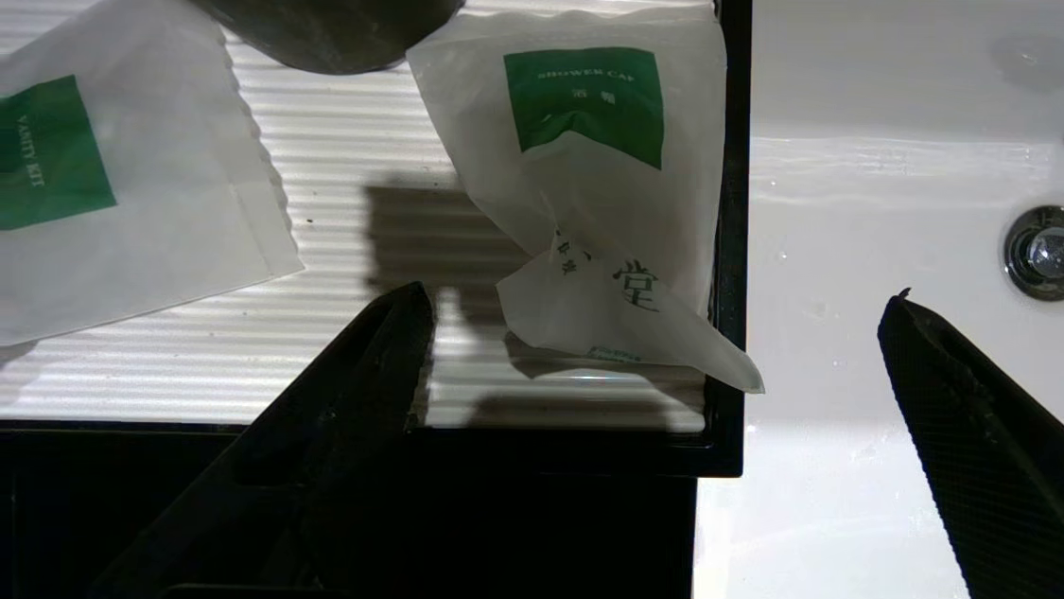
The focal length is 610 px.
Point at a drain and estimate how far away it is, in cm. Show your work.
Pixel: (1050, 253)
Edge pixels: (1050, 204), (1050, 301)
Size in pixels = 301 - 204 = 97 px
Actual size ~ 5.9 cm
Depth = focal length * actual size / size in pixels = 610 * 5.9 / 97 = 37.1 cm
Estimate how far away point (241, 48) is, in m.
0.134
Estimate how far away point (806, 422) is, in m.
0.351
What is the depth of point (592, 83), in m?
0.124
